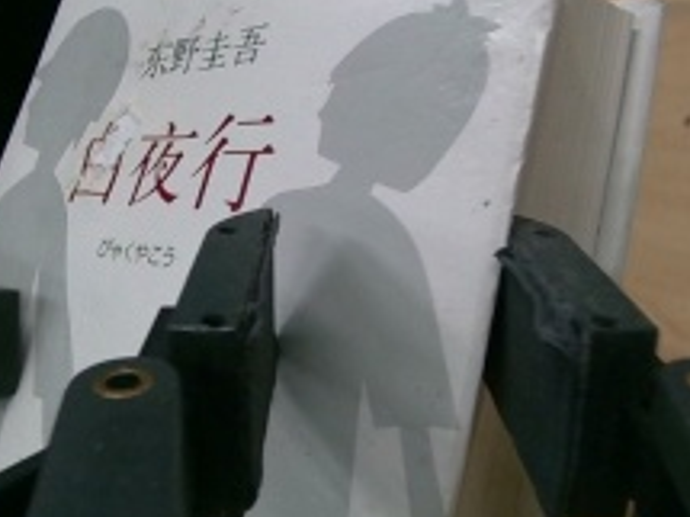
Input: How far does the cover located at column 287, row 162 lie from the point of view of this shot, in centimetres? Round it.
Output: Depth: 11 centimetres.
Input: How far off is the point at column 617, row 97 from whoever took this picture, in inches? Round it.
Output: The camera is 5 inches from the point at column 617, row 97.
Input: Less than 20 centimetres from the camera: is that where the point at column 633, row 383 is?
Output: Yep
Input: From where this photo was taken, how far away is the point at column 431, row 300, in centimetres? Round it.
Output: 9 centimetres from the camera.
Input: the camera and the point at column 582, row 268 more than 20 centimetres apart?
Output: Nope
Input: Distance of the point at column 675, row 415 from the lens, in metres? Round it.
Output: The camera is 0.06 metres from the point at column 675, row 415.
